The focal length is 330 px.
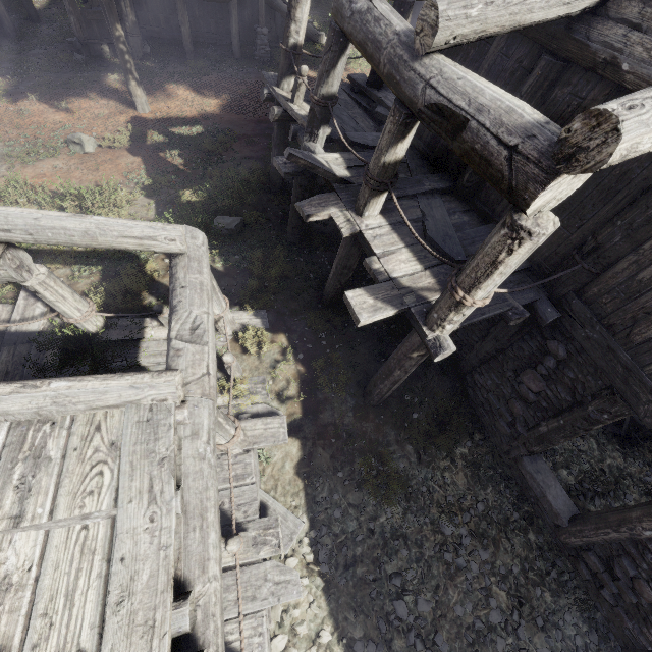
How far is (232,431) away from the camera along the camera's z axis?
4734mm

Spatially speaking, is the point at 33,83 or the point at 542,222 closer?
the point at 542,222

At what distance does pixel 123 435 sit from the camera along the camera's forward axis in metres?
2.89

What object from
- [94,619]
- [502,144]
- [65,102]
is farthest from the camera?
[65,102]

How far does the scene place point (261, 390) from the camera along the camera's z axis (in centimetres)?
627

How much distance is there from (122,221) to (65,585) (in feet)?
12.6

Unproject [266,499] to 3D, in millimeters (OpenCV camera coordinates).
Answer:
(-970, 2826, 5305)

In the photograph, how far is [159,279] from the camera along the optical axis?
7.50 metres

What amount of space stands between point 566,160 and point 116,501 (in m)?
4.36

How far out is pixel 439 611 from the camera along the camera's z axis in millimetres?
5609

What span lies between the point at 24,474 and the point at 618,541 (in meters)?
7.38

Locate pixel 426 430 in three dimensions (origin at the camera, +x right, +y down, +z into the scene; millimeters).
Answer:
(2104, 2190, 6836)

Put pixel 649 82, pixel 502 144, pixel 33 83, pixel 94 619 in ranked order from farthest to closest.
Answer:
pixel 33 83
pixel 649 82
pixel 502 144
pixel 94 619

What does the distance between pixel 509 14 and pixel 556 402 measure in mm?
5202

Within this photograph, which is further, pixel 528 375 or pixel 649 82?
pixel 528 375

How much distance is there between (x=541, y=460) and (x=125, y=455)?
6.76m

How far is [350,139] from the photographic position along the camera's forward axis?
653 cm

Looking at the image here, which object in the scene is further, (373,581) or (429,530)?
(429,530)

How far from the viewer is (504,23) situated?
3492mm

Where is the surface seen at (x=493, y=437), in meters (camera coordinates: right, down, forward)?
(3.41, 2.27, 6.62)

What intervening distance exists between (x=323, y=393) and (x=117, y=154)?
1051 cm

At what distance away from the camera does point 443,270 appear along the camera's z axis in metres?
4.86

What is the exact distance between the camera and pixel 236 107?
13.2 m
